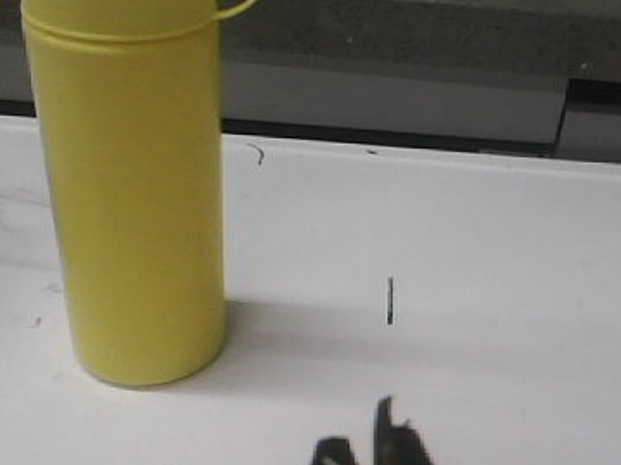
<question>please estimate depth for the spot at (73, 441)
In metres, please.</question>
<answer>Around 0.318 metres.</answer>
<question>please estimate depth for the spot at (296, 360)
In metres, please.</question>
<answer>Around 0.363 metres.</answer>
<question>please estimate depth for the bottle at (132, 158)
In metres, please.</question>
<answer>Around 0.287 metres.</answer>
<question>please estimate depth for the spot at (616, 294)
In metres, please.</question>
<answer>Around 0.416 metres.</answer>
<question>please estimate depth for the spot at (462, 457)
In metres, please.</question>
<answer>Around 0.319 metres.</answer>
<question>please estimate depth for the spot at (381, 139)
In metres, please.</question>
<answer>Around 0.554 metres.</answer>
